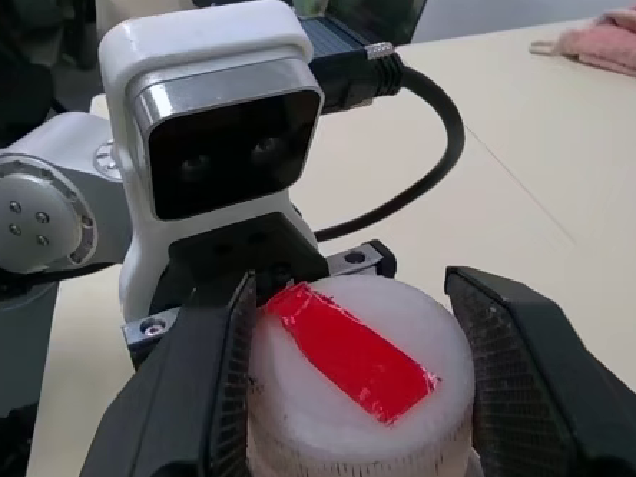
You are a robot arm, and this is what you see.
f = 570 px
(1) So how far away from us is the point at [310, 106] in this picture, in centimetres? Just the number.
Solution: 12.5
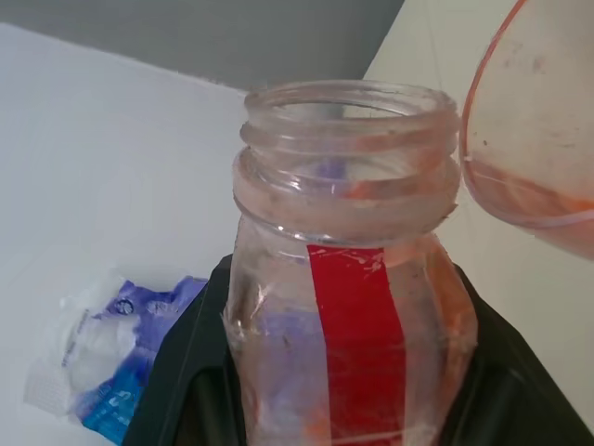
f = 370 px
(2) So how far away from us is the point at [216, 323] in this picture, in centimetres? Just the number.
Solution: 6.5
